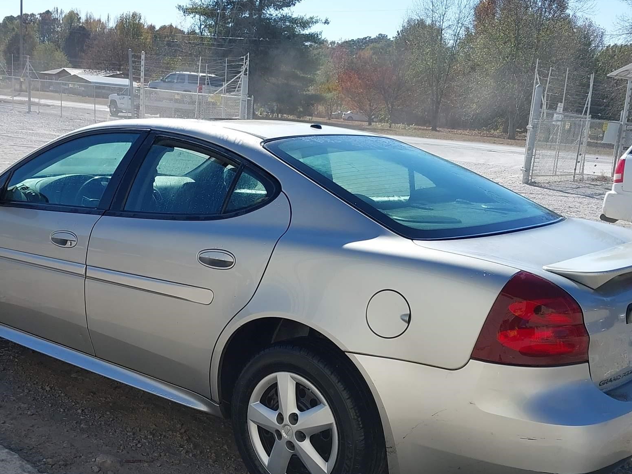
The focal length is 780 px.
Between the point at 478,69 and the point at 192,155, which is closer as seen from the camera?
the point at 192,155

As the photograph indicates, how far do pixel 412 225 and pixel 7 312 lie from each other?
2.46 metres

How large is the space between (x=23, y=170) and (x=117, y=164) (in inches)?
32.7

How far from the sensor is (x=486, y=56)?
53960 millimetres

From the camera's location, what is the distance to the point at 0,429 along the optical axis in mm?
3804

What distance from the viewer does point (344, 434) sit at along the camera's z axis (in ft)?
9.56

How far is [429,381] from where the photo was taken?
276 centimetres

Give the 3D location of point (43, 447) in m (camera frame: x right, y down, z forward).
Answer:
(-1.30, 1.00, 3.65)

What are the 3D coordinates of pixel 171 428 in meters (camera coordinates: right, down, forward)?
(-0.75, 0.98, 3.98)

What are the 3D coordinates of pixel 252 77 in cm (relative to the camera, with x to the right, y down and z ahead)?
(-369, -921, 4555)

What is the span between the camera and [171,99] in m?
24.1

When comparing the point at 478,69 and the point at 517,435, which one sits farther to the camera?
the point at 478,69

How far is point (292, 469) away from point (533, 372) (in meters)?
1.11

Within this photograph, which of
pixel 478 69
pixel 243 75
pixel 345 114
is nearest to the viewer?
pixel 243 75

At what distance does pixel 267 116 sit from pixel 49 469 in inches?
1705

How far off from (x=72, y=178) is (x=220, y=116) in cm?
2052

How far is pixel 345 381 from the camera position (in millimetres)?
2915

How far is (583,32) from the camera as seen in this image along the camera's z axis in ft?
165

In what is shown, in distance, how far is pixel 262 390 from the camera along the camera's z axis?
10.4 ft

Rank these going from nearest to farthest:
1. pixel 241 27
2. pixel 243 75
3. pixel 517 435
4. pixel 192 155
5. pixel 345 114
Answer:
pixel 517 435, pixel 192 155, pixel 243 75, pixel 241 27, pixel 345 114

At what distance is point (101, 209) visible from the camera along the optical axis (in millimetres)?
3900

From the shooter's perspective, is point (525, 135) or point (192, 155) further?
point (525, 135)

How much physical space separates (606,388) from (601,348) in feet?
0.54
